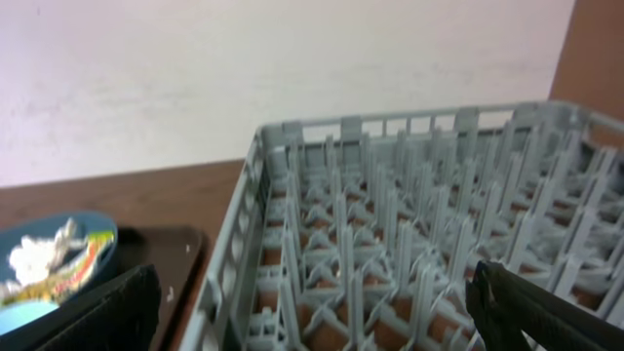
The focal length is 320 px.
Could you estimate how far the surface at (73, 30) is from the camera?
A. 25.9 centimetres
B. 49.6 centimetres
B
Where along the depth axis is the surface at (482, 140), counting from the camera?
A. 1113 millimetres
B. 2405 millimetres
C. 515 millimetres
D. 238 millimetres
C
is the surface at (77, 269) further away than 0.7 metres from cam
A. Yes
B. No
B
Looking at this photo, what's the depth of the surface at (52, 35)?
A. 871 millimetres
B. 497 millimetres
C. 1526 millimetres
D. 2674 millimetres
B
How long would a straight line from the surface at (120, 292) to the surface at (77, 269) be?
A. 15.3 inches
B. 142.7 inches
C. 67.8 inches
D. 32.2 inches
A
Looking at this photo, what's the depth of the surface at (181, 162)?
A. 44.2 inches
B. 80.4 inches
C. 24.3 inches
C
